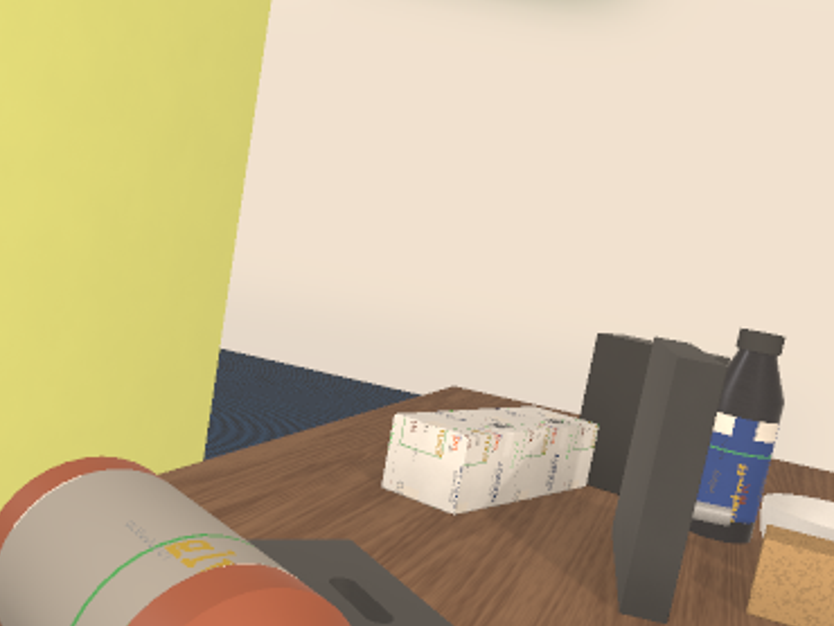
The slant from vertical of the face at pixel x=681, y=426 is 0 degrees.
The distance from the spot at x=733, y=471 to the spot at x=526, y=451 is 0.139 meters.
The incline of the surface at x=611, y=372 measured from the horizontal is 90 degrees.
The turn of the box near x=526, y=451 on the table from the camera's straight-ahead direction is 37 degrees.
